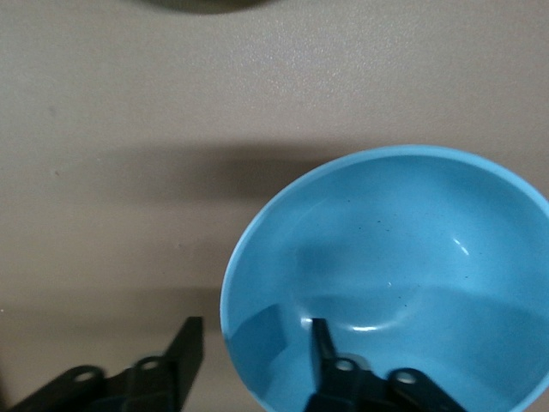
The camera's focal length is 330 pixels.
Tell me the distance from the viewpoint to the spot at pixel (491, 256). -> Seen from the camera, the spot at pixel (491, 256) lies at a depth of 14.6 cm.
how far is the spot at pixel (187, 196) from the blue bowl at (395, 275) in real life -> A straight line from the blue bowl at (395, 275) to the spot at pixel (187, 196) would be 11.5 cm long.
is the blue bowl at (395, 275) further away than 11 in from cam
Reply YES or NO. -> NO
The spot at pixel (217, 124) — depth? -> In this image, the depth of the spot at pixel (217, 124) is roughly 16.3 cm.
